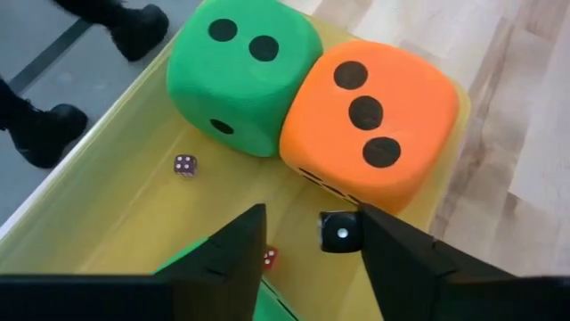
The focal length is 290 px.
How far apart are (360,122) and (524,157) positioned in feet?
0.615

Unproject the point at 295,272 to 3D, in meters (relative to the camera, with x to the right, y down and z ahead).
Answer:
(0.005, 0.078, 0.205)

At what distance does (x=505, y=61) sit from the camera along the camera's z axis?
0.273 m

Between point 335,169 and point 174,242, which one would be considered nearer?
point 335,169

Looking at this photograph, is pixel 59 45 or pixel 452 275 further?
pixel 59 45

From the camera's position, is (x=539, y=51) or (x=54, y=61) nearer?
(x=539, y=51)

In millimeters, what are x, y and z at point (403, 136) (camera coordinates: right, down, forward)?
(57, -13, 143)

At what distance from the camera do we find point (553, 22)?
29.0 cm

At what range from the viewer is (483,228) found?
0.220 m

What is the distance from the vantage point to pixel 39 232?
8.13 inches

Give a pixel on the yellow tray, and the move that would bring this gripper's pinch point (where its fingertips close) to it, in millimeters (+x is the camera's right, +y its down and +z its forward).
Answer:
(117,226), offset (-136, 28, 102)

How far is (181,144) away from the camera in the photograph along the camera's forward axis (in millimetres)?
235

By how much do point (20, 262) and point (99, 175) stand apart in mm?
76

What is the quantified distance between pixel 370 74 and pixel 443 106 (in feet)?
0.134

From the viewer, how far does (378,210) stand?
0.319ft

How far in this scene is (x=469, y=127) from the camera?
248mm

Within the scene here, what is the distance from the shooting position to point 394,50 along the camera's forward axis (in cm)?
15.8

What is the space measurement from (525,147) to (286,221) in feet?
0.699
